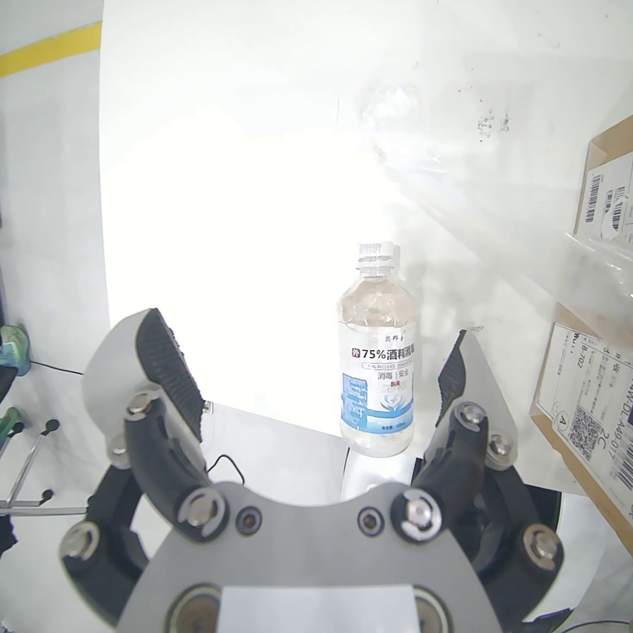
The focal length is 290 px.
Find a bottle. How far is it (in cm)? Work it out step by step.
Position in the image: (377, 310)
Endpoints: (377, 243), (377, 457)
Size in the image = 457 - 243 = 214 px
Physical size ≈ 17.5 cm
Depth = focal length · physical size / size in the image = 290 · 17.5 / 214 = 23.7 cm
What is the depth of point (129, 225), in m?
0.332
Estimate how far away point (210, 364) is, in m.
0.345
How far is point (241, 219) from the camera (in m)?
0.291
